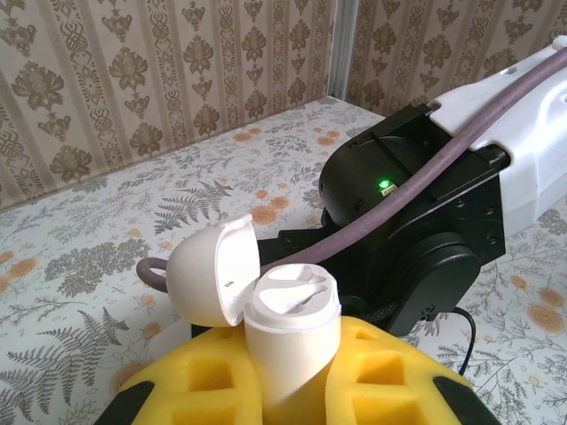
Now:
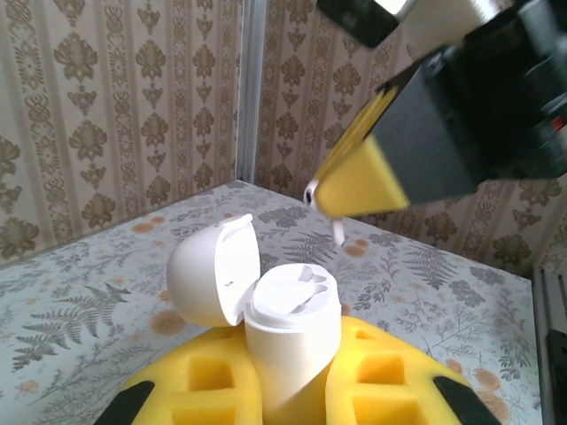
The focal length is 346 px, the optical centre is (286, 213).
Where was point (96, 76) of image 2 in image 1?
out of view
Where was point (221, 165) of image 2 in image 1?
[314, 80]
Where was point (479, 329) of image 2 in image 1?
[557, 255]
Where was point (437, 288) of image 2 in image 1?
hidden
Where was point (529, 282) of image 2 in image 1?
out of view
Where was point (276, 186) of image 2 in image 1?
[367, 103]
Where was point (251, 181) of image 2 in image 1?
[342, 97]
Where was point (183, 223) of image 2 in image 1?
[277, 135]
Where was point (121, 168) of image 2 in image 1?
[225, 82]
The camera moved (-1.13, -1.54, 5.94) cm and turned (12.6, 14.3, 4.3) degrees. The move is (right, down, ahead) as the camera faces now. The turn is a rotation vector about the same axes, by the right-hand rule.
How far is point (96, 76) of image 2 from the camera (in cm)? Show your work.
In image 1: out of view, so can't triangulate
Depth ≈ 58.1 cm
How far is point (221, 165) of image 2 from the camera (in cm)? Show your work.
In image 1: (314, 80)
Lens distortion: small
With the camera's turn undone = (314, 80) rotated by (-12.6, -14.3, -4.3) degrees = (221, 162)
Disparity in y = 162 - 165 = -3 px, too small to triangulate
Depth ≈ 93.0 cm
